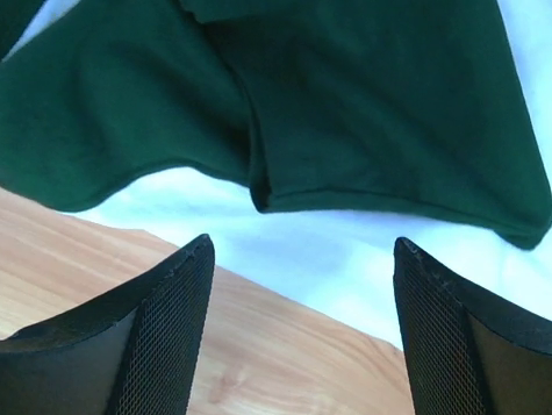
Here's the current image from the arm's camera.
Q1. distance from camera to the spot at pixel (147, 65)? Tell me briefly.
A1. The spot at pixel (147, 65) sits about 15.7 cm away.

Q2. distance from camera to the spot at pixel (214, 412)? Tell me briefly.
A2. The spot at pixel (214, 412) sits about 30.2 cm away.

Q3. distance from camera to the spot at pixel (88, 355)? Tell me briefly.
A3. The spot at pixel (88, 355) sits about 6.8 cm away.

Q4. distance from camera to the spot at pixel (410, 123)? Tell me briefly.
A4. The spot at pixel (410, 123) sits about 18.8 cm away.

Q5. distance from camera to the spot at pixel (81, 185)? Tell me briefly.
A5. The spot at pixel (81, 185) sits about 17.2 cm away.

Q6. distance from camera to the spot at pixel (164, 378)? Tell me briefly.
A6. The spot at pixel (164, 378) sits about 10.3 cm away.

